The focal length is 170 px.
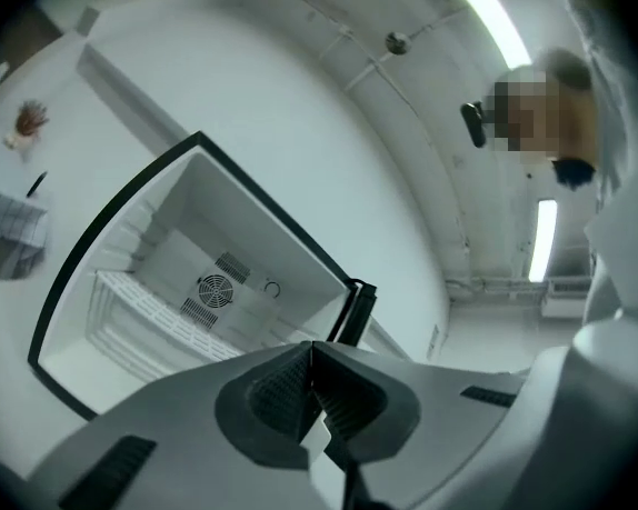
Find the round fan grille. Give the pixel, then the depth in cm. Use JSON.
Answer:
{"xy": [217, 292], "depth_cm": 36.6}

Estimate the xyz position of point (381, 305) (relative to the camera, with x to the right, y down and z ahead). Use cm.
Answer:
(53.2, 41.9, 134.6)

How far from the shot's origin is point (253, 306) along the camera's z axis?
41.9 cm

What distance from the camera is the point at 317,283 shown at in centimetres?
37.4

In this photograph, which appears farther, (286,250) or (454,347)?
(454,347)

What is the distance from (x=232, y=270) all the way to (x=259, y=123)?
880 mm

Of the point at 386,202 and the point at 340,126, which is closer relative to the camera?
the point at 340,126

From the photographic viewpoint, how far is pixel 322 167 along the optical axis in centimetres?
103.8

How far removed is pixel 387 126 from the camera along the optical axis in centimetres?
140.9

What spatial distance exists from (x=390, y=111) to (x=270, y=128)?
1253mm

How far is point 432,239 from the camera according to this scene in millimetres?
2152

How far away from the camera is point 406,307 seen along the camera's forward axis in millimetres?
1628

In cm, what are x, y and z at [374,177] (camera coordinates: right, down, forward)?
(48.9, -68.7, 138.5)

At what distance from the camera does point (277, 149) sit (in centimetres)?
84.3

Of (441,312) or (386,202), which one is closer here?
(386,202)

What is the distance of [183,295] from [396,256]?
5.214 feet

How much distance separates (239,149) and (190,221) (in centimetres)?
59.2

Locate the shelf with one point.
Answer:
(158, 311)

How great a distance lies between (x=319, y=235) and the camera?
0.983m
